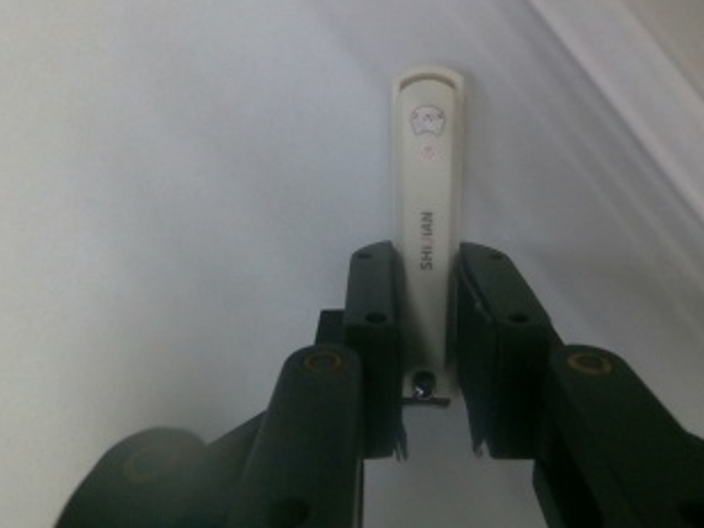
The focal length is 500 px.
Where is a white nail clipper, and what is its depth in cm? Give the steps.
Location: (426, 92)
Opposite edges: (428, 67), (428, 398)
Apparent span = 398 − 67 = 331 px
Real span ≈ 6.5 cm
Depth = focal length × real span / apparent span = 500 × 6.5 / 331 = 9.8 cm
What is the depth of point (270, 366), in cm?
11.8
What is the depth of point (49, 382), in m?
0.127
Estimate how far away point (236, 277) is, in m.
0.119
